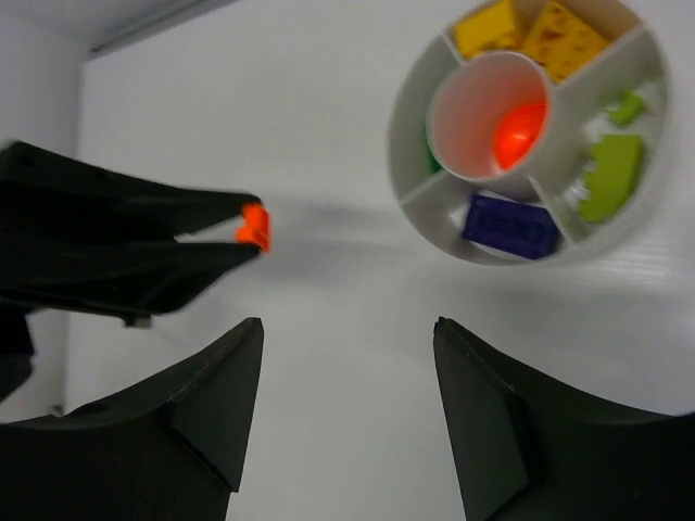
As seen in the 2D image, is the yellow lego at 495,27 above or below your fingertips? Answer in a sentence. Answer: In the 2D image, the yellow lego at 495,27 is above the fingertips.
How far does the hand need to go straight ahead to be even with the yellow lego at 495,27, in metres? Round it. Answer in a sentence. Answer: The forward distance from the fingertips along the tool axis to the yellow lego at 495,27 is 0.17 m.
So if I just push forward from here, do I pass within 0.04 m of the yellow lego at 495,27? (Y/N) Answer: N
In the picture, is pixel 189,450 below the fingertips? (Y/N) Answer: Y.
